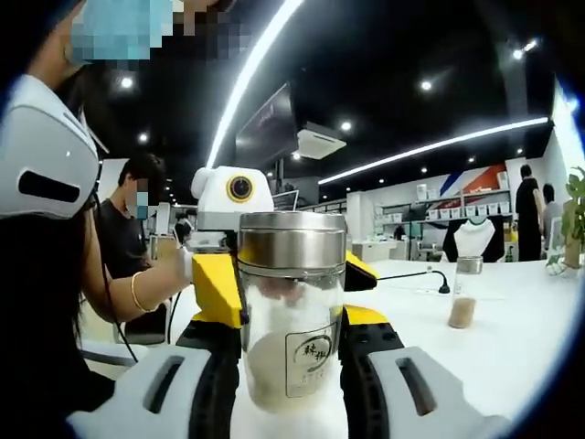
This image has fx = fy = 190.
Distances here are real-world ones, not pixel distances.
The estimated distance from point (211, 272) to point (359, 231) is 5.47 meters.
The estimated distance from point (162, 230) to point (370, 141) is 6.57 meters.
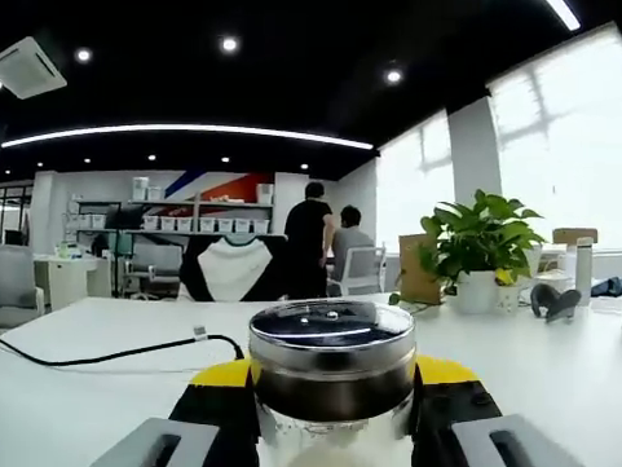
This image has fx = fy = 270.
The estimated distance from point (329, 181) to point (365, 184) is 1.19 meters.
The estimated distance from point (389, 188) to point (246, 195) is 2.68 meters.
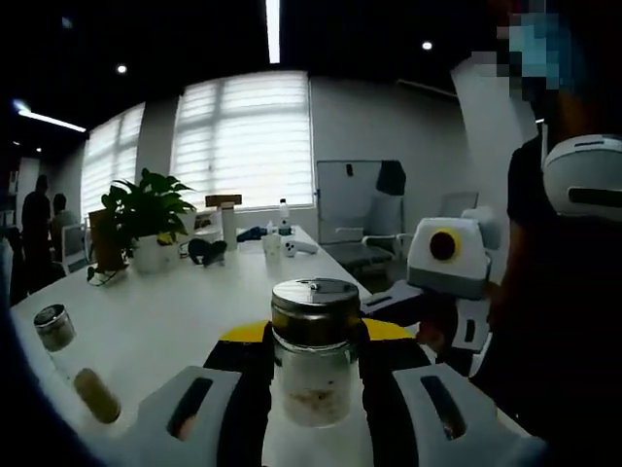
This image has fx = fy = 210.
The estimated distance from point (410, 151) to point (434, 203) is 0.71 meters.
The estimated distance from point (160, 168) to point (419, 135) is 3.20 meters.
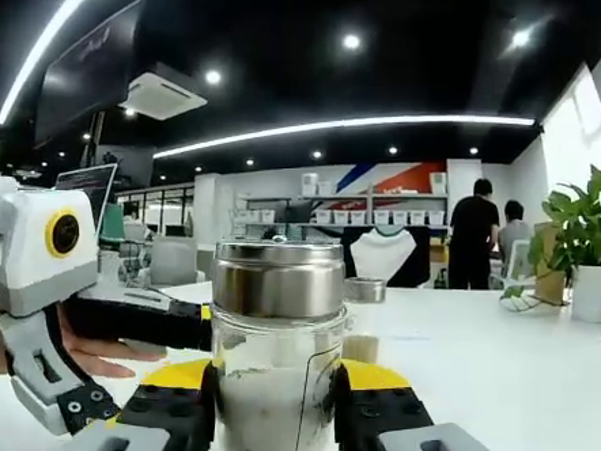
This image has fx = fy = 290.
The estimated distance from point (193, 185) to point (314, 288) is 5.92 meters.
The estimated distance from point (332, 29) to point (490, 415) is 2.98 meters.
